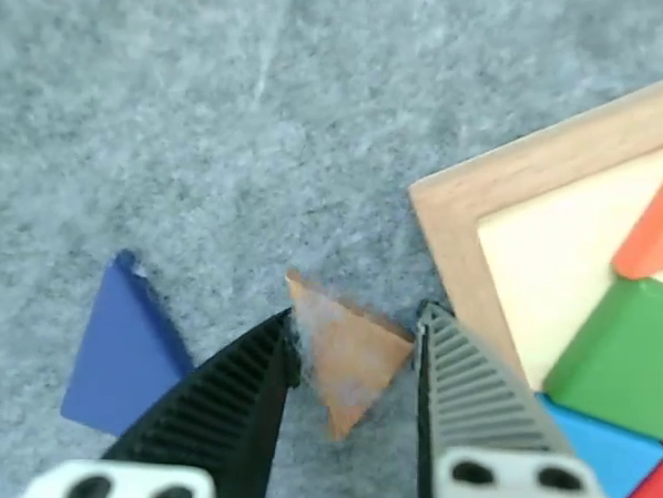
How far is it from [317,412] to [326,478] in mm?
23

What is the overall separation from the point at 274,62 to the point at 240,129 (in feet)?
0.048

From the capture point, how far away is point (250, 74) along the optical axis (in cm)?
9.7

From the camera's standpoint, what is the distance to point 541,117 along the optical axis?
10.0cm

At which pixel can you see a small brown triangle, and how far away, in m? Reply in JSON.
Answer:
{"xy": [345, 358], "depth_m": 0.115}

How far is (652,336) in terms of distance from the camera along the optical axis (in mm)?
106

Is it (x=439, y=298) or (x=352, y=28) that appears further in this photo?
(x=439, y=298)

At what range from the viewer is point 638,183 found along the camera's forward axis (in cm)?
10.2

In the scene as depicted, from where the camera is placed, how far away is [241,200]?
0.353 feet

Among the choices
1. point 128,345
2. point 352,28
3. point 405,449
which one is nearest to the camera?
point 352,28

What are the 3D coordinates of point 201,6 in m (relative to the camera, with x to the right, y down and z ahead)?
(-0.024, -0.045, 0.093)

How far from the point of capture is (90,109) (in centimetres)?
10.0

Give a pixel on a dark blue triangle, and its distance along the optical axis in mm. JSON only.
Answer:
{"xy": [123, 352], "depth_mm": 115}

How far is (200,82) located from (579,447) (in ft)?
0.388

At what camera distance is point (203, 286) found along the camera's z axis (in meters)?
0.116

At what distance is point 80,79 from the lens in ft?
0.322

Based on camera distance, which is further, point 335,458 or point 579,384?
point 335,458

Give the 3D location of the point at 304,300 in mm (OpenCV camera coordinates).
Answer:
(-6, 11, 111)
